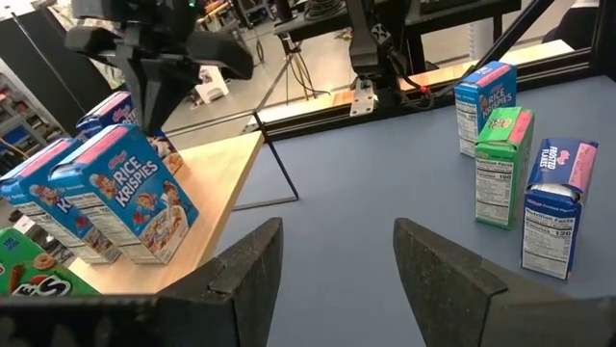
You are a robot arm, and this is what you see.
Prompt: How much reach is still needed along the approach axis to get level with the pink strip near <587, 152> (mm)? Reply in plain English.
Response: The axial distance from the jaws to the pink strip near <587, 152> is 155 mm.

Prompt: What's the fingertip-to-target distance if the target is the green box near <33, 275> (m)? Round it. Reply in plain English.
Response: From the end effector fingertips to the green box near <33, 275> it is 0.23 m.

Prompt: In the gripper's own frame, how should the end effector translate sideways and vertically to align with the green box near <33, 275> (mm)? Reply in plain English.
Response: The sideways and vertical offset from the gripper's axis to the green box near <33, 275> is 197 mm left and 78 mm down.

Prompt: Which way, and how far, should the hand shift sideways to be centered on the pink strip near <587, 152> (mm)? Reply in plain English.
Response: Laterally, the pink strip near <587, 152> lies away from the gripper tips by 223 mm right.

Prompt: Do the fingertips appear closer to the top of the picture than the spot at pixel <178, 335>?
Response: Yes.

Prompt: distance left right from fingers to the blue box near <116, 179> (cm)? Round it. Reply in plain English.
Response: Seen from the wrist camera, the blue box near <116, 179> is offset from the fingertips by 18 cm left.

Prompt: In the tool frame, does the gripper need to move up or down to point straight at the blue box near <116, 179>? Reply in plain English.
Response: For pointing at the blue box near <116, 179>, the required vertical shift in the gripper's frame is down.

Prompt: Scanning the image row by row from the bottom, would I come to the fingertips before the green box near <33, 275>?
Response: No.

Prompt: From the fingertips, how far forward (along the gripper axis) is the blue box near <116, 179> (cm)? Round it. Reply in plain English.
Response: Moving straight along its axis, the tool tip reaches the level of the blue box near <116, 179> after 15 cm.

